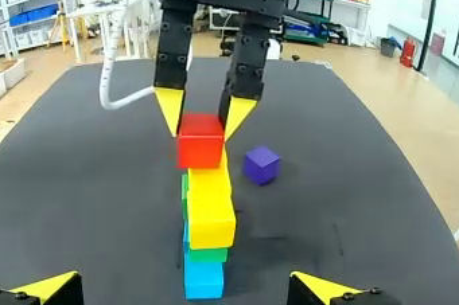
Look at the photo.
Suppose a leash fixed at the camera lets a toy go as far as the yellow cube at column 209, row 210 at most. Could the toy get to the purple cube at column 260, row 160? no
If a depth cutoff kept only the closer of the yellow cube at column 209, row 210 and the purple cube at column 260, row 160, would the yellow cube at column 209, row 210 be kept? yes
